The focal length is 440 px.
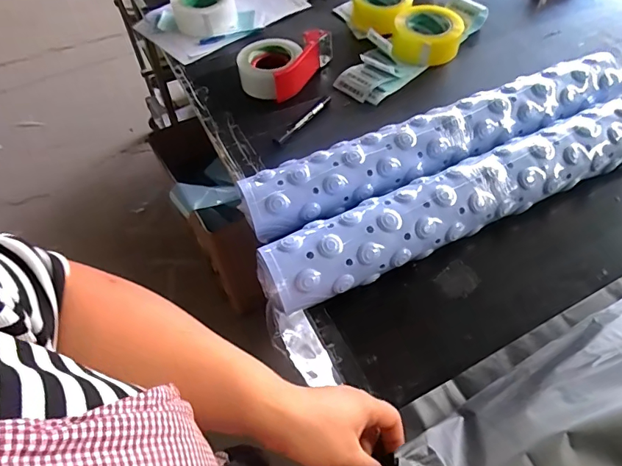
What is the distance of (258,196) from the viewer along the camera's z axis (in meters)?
0.54

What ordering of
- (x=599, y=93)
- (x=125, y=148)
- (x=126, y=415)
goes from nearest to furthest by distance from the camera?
(x=126, y=415) < (x=599, y=93) < (x=125, y=148)

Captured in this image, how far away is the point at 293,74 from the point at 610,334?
0.57 metres

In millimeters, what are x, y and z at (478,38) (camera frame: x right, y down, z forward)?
(331, -383, 869)

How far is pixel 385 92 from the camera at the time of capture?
761mm

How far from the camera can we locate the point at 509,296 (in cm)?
53.3

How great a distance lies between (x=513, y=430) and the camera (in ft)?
1.18

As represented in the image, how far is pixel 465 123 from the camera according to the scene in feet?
1.98

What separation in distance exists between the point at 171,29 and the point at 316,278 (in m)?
0.68

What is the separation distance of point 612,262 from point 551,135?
0.599 ft

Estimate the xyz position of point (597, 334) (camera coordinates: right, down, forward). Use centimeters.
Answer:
(28.2, 10.0, 43.5)

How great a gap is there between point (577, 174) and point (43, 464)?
0.64m

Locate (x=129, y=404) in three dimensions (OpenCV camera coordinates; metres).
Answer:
(-0.094, 0.089, 0.229)

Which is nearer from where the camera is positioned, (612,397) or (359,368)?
(612,397)

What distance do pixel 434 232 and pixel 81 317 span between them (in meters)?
0.38

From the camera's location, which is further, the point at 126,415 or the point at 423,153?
the point at 423,153

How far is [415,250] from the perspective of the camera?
1.726 ft

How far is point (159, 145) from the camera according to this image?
1.41 meters

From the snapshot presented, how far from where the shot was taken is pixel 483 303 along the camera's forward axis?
536 mm

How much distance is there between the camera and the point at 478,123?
0.61 meters

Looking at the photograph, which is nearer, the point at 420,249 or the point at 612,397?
the point at 612,397

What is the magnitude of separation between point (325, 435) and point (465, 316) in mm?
263

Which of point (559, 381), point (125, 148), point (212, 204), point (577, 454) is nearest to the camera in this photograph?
point (577, 454)
